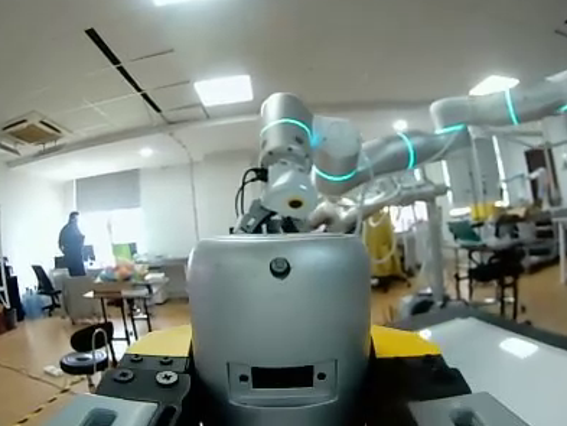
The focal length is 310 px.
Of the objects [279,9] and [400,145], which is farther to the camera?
[279,9]

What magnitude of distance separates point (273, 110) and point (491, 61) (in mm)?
3599

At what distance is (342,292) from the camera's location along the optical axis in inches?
3.07

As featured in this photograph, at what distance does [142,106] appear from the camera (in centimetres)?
313.3

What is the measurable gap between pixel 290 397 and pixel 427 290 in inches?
100.76

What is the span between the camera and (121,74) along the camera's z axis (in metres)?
2.368

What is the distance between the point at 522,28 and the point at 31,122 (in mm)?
5555

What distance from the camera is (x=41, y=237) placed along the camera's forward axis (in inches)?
161.66

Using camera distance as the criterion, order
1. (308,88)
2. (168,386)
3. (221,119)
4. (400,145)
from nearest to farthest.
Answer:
(168,386) → (400,145) → (308,88) → (221,119)

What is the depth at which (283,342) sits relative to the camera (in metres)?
0.074

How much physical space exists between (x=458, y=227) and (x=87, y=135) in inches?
179.93

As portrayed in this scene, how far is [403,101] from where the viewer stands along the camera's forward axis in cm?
390.1

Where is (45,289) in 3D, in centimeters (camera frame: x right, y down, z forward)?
(-389.1, 131.3, 377.6)

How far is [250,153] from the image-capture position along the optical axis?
5.056 m

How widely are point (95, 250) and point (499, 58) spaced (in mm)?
6644

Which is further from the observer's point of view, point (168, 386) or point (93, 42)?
point (93, 42)

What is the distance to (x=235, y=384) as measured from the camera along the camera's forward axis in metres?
0.074

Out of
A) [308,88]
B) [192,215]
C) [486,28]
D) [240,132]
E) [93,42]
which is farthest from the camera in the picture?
[192,215]

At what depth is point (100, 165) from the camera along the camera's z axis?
4476mm

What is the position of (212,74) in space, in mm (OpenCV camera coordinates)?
(-713, -1375, 2773)

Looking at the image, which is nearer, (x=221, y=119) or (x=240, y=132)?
(x=221, y=119)

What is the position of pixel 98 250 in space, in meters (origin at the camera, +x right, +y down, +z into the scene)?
(-3.220, 0.693, 4.623)

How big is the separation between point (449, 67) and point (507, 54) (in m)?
0.780
